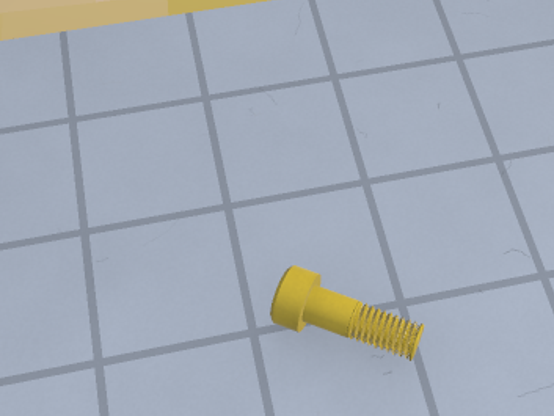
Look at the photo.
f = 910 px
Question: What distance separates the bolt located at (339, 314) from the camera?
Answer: Its depth is about 17.6 centimeters.

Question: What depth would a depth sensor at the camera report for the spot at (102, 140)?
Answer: The camera is 21.3 centimeters from the spot at (102, 140).

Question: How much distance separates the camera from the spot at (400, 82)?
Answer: The depth is 22.0 centimeters.

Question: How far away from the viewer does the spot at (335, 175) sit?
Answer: Estimated at 20.6 centimeters.

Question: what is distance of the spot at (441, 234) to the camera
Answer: Roughly 19.6 centimeters from the viewpoint.

